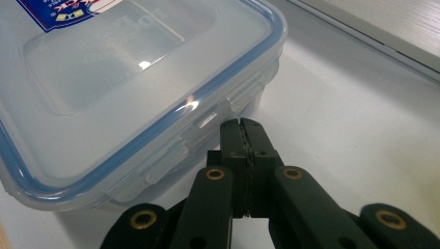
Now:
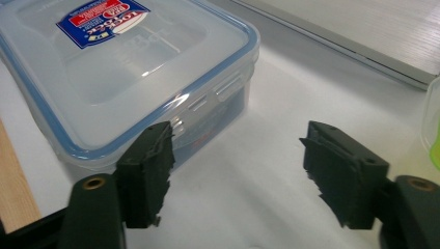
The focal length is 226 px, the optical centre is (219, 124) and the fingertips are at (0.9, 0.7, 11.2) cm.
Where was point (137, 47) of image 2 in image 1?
[123, 33]
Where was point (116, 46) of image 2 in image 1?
[95, 30]
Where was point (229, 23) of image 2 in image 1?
[247, 5]
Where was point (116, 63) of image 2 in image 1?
[95, 55]
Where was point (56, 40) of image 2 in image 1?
[11, 18]
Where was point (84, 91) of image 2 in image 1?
[50, 95]
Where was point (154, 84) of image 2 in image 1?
[147, 87]
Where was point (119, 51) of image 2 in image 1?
[99, 37]
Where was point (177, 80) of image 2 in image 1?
[182, 81]
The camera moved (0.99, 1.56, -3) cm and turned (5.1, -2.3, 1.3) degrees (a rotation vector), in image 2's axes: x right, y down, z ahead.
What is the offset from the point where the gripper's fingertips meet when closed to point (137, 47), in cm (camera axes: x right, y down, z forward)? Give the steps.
Same point in image 1: (123, 33)
Lens distortion: small
Without the rotation = (123, 33) rotated by (-5.1, 2.3, -1.3) degrees = (135, 59)
Shift in y = 59 - 47 = 12 px
Pixels from centre = 59 - 124 = -65 px
Depth = (focal length * move down - pixels from centre * move ahead) / shift = (226 * 1.56 - (-65) * (-3)) / 12 = (352.56 - 195) / 12 = 157.56 / 12 = 13.1 cm
Right of the camera = (x - centre x) * depth / focal length = (137 - 219) * 13.1 / 226 = -4.8 cm
Down from the camera = (y - centre y) * depth / focal length = (47 - 124) * 13.1 / 226 = -4.5 cm
Offset = (right, down, depth) - fingertips = (-4.8, -4.5, 13.1) - (0.9, 0.7, 11.2) = (-5.7, -5.2, 1.9) cm
Between the fingers? no
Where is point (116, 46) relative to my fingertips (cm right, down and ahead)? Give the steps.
Same point in image 1: (95, 30)
Lens distortion: small
Without the rotation = (95, 30) rotated by (-5.1, 2.3, -1.3) degrees = (108, 57)
Shift in y = 57 - 46 = 11 px
Pixels from centre = 57 - 124 = -67 px
Depth = (focal length * move down - pixels from centre * move ahead) / shift = (226 * 1.56 - (-67) * (-3)) / 11 = (352.56 - 201) / 11 = 151.56 / 11 = 13.8 cm
Right of the camera = (x - centre x) * depth / focal length = (116 - 219) * 13.8 / 226 = -6.3 cm
Down from the camera = (y - centre y) * depth / focal length = (46 - 124) * 13.8 / 226 = -4.8 cm
Offset = (right, down, depth) - fingertips = (-6.3, -4.8, 13.8) - (0.9, 0.7, 11.2) = (-7.2, -5.5, 2.6) cm
Between the fingers? no
